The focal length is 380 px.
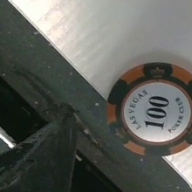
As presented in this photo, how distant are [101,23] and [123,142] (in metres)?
0.051

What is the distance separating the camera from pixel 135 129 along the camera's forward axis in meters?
0.153

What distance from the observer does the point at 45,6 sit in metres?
0.138

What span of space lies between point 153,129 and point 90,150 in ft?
0.099

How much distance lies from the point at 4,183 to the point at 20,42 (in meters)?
0.077

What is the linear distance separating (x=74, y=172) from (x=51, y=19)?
0.069 metres

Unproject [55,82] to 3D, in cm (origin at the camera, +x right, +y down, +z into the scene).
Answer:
(-1.5, -0.6, 15.4)

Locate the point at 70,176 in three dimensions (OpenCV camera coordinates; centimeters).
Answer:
(-0.9, 2.9, 13.9)

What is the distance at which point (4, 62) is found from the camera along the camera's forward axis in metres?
0.154

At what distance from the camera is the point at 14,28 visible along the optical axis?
148 millimetres

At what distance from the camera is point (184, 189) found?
0.543 ft

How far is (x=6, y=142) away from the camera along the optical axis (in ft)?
0.533

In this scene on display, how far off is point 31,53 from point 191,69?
0.062 m

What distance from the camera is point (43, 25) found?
0.141m

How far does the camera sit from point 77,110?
0.518 feet

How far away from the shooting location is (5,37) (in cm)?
15.0

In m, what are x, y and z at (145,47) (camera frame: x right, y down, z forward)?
(0.019, -0.018, 0.139)

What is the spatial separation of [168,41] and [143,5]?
0.016 metres
